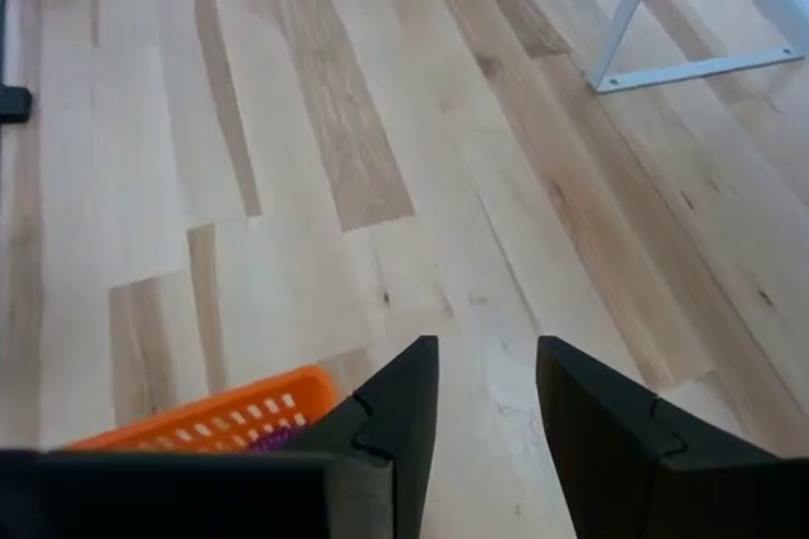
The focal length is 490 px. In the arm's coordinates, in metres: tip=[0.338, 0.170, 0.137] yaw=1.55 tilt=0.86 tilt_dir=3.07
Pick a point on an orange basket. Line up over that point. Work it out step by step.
Orange basket: at (223, 421)
Going straight down, the gripper lands at: (445, 455)
Gap right in the picture ~ -0.094 m
Gap up in the picture ~ 0.005 m
Picture right, in the arm's axes = (cos(yaw), sin(yaw)) = (cos(1.55), sin(1.55)) = (0.021, 1.000)
Picture up, in the arm's axes = (-sin(yaw), cos(yaw)) = (-1.000, 0.021)
Move = gap right * picture right + gap up * picture up = -0.094 * (0.021, 1.000) + 0.005 * (-1.000, 0.021) = (-0.007, -0.094) m
New position = tip + move = (0.338, 0.170) + (-0.007, -0.094) = (0.331, 0.076) m
Distance to move = sqrt((-0.007)**2 + (-0.094)**2) = 0.094 m
Lined up before moving (within 0.02 m)? 0.094 >= 0.02, so no
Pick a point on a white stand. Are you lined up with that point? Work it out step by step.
White stand: at (607, 83)
Going straight down, the gripper lands at: (445, 455)
Gap right in the picture ~ 0.125 m
Gap up in the picture ~ 0.274 m
Picture right, in the arm's axes = (cos(yaw), sin(yaw)) = (cos(1.55), sin(1.55)) = (0.021, 1.000)
Picture up, in the arm's axes = (-sin(yaw), cos(yaw)) = (-1.000, 0.021)
Move = gap right * picture right + gap up * picture up = 0.125 * (0.021, 1.000) + 0.274 * (-1.000, 0.021) = (-0.271, 0.131) m
New position = tip + move = (0.338, 0.170) + (-0.271, 0.131) = (0.067, 0.301) m
Distance to move = sqrt((-0.271)**2 + 0.131**2) = 0.301 m
Lined up (within 0.02 m)? 0.301 >= 0.02, so no
